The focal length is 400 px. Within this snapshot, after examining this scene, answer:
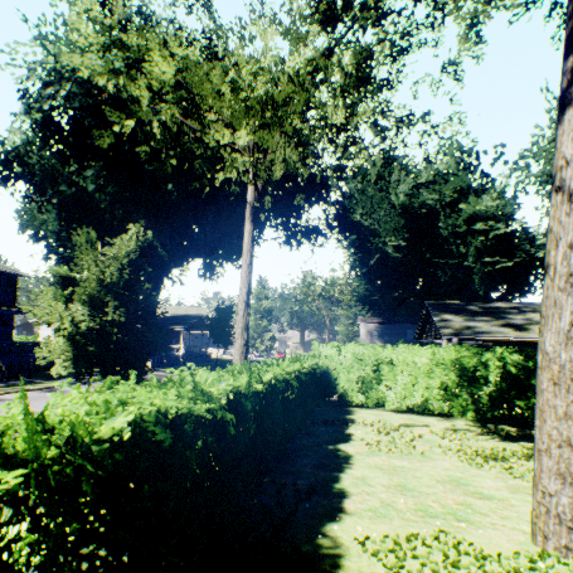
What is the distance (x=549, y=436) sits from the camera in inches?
231

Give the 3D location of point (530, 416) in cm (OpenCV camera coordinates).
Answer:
(898, 486, 1517)

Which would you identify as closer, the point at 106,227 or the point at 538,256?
the point at 106,227

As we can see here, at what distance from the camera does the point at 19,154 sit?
103ft

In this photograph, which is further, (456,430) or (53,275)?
(53,275)

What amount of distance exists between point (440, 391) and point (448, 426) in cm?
186

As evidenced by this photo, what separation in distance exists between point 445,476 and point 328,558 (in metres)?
4.88

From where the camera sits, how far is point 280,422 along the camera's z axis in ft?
30.8

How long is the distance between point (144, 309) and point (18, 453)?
6937 millimetres

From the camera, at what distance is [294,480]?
26.2ft

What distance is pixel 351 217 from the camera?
4665 centimetres

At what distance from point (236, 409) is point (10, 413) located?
3332 mm

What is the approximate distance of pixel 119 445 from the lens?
2962mm

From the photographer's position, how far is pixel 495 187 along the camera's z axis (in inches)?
1834

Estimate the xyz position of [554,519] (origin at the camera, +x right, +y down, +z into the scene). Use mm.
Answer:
(3722, 3267, 5632)

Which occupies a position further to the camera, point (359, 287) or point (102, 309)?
point (359, 287)

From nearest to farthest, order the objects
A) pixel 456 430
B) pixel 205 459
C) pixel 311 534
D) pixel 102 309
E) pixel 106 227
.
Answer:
pixel 205 459 < pixel 311 534 < pixel 102 309 < pixel 456 430 < pixel 106 227

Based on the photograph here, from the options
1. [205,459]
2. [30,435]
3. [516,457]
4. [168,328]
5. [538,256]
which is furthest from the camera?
[168,328]

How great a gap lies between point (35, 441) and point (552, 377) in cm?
652

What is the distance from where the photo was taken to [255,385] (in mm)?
6593

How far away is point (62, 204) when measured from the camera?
28.4 metres

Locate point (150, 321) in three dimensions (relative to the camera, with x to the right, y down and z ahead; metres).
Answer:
(-3.13, 0.83, 8.99)

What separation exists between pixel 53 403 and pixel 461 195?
49.9 meters
